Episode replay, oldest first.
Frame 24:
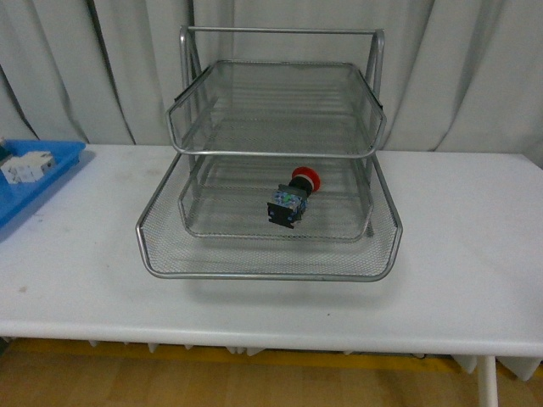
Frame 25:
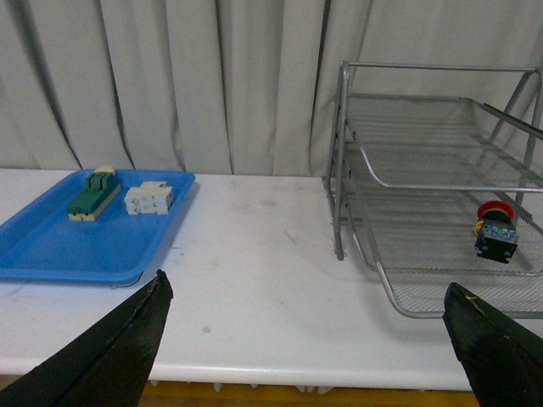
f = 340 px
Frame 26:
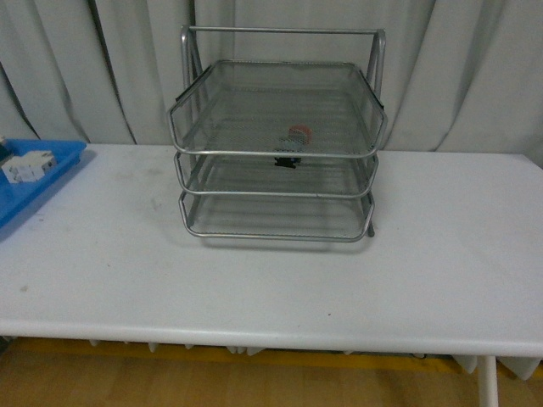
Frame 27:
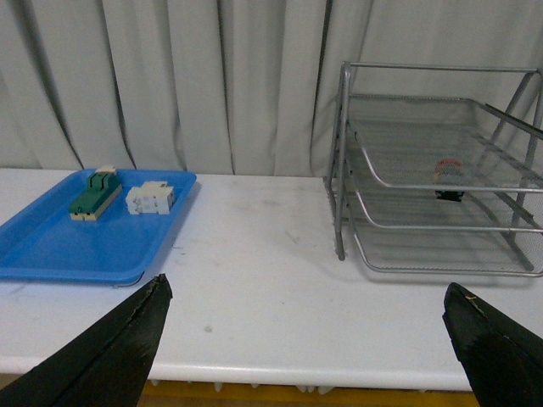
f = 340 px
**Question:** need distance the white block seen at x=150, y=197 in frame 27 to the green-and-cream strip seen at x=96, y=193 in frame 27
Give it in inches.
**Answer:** About 4.5 inches.

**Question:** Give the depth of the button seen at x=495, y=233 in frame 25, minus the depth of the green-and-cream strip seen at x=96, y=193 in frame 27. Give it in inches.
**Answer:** -10.1 inches.

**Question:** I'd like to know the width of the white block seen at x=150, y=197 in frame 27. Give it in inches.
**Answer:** About 3.3 inches.

